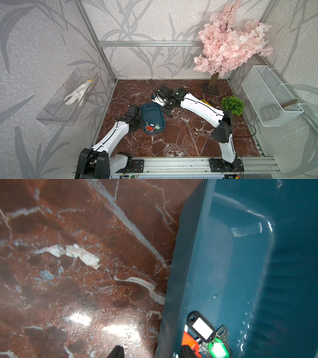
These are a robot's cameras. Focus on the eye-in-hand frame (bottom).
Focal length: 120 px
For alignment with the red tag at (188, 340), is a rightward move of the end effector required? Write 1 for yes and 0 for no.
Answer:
1
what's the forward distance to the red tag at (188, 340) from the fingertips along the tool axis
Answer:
4.6 centimetres
